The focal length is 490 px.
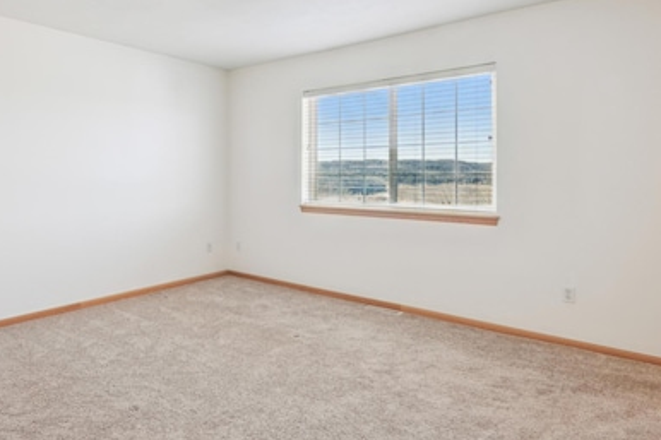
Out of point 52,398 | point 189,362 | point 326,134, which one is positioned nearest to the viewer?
point 52,398

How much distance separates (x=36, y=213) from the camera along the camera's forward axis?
12.5 feet

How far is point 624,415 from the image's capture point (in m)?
2.85

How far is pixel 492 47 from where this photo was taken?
13.1ft

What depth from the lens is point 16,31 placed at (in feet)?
11.6

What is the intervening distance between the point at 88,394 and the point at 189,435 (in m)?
0.74

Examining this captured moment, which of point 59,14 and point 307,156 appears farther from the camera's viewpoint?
point 307,156

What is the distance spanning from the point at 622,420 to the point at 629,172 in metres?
1.61

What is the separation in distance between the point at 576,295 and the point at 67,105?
4.26 m

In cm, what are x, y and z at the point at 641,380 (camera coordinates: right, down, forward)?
(177, 92, 331)

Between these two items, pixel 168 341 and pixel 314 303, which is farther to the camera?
pixel 314 303

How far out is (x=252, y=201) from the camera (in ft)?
18.1

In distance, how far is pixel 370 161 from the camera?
15.7 feet

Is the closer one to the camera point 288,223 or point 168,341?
point 168,341

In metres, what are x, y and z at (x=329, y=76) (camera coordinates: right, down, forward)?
(-0.03, -1.44, 4.87)

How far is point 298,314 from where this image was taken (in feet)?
14.3

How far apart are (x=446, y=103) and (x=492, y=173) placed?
0.70 meters

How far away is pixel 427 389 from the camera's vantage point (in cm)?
300

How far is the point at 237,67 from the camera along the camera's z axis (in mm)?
5504

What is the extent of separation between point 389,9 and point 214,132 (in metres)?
2.58

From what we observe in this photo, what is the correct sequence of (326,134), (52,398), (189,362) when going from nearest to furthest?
(52,398)
(189,362)
(326,134)

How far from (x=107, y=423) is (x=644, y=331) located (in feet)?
11.0

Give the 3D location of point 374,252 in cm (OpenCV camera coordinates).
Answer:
(37, 28, 471)
